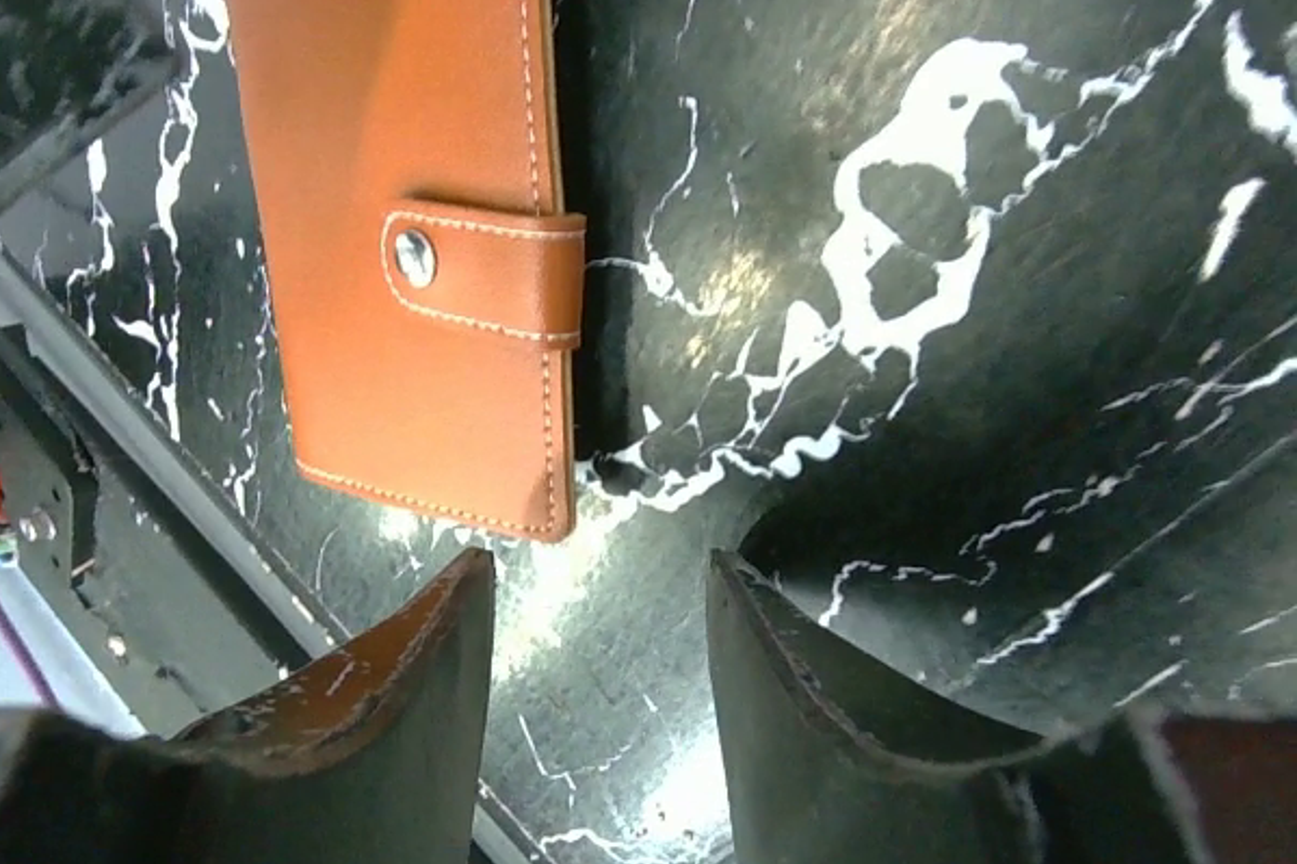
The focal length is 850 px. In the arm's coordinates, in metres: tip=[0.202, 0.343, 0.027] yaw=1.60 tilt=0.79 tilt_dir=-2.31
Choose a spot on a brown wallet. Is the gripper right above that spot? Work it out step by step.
Brown wallet: at (423, 243)
Going straight down, the gripper lands at: (654, 541)
Gap right in the image ≈ -0.035 m
Gap up in the image ≈ 0.055 m
Image right, in the arm's axes = (cos(yaw), sin(yaw)) = (cos(1.60), sin(1.60)) = (-0.029, 1.000)
Image up, in the arm's axes = (-sin(yaw), cos(yaw)) = (-1.000, -0.029)
Move = gap right × image right + gap up × image up = -0.035 × (-0.029, 1.000) + 0.055 × (-1.000, -0.029) = (-0.054, -0.037) m
Target = tip + move = (0.202, 0.343) + (-0.054, -0.037) = (0.148, 0.306) m
Distance to move = √((-0.054)² + (-0.037)²) = 0.065 m
Lined up (within 0.02 m)? 0.065 ≥ 0.02, so no
